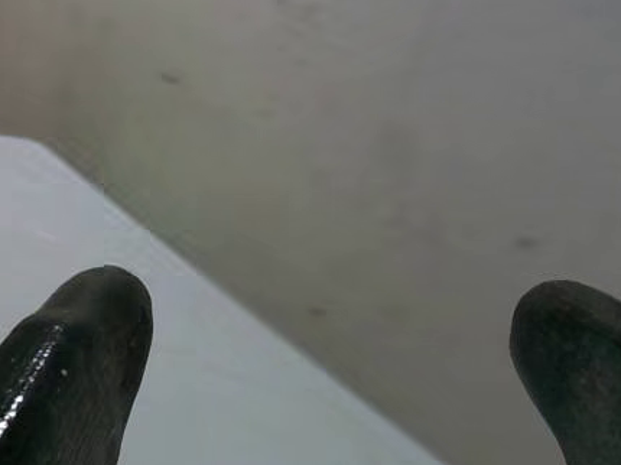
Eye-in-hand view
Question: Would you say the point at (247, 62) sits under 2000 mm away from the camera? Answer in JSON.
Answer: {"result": true}

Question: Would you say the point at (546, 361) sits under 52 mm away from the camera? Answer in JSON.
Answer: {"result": false}

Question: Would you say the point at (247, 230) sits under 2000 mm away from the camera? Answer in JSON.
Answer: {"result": true}

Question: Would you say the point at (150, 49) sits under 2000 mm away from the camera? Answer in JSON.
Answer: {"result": true}

